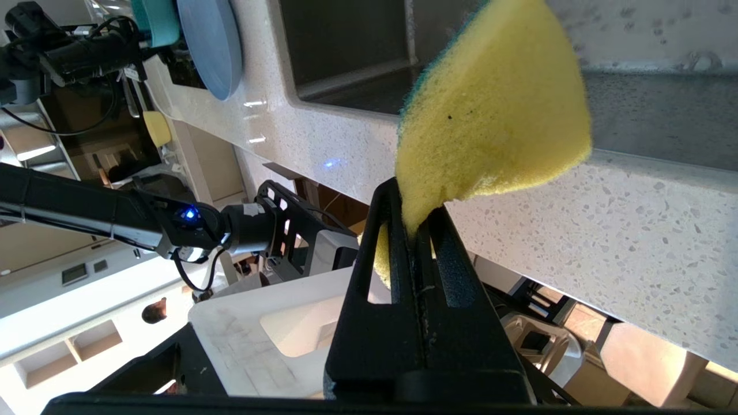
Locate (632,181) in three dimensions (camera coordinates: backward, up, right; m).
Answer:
(-0.201, 0.013, 0.142)

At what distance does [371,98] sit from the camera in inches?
17.09

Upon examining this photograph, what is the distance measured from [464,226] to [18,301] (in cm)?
368.6

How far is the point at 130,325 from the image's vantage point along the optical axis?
371.1 centimetres

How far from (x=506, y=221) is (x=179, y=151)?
120.9 cm

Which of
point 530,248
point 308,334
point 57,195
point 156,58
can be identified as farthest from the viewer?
point 156,58

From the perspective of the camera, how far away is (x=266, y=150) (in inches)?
23.88

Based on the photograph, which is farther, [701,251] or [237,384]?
[237,384]

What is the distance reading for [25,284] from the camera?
2.817m

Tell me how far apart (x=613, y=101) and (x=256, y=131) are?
49.7 cm

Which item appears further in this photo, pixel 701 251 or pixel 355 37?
pixel 355 37

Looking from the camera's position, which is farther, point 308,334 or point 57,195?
point 57,195

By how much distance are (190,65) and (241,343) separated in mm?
689

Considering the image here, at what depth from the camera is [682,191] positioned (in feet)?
0.606

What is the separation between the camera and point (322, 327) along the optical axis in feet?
1.381

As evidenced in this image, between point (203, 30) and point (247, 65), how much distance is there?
10.7 cm

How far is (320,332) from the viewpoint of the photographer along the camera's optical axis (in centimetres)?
42.2

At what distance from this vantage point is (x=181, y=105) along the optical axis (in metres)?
0.969

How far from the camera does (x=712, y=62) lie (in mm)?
308

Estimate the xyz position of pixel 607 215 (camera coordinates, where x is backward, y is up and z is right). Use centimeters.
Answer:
(-21.7, -0.6, 13.9)

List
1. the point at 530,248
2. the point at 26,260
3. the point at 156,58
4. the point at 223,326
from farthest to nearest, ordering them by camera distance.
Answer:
the point at 26,260, the point at 156,58, the point at 223,326, the point at 530,248

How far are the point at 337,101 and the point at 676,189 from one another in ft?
1.147

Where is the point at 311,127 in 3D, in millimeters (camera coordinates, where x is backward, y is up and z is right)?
(-460, 96, -74)
